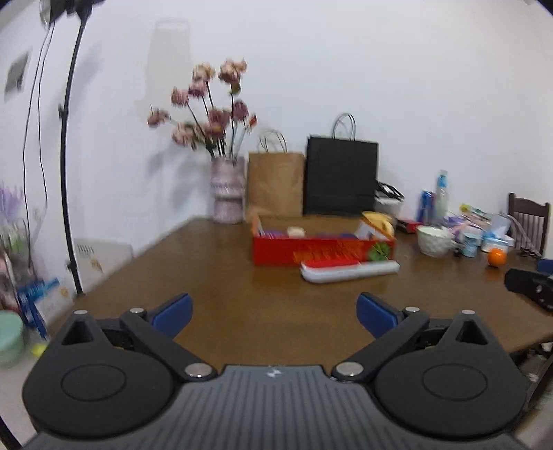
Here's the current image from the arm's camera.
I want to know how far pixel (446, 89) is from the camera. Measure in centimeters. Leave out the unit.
82.5
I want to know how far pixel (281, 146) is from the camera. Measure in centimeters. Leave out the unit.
94.4
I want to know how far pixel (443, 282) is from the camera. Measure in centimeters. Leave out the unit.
48.2
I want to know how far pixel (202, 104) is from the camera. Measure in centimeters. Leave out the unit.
90.2
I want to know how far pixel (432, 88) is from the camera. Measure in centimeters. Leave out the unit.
83.3
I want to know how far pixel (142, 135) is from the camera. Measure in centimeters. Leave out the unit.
95.2
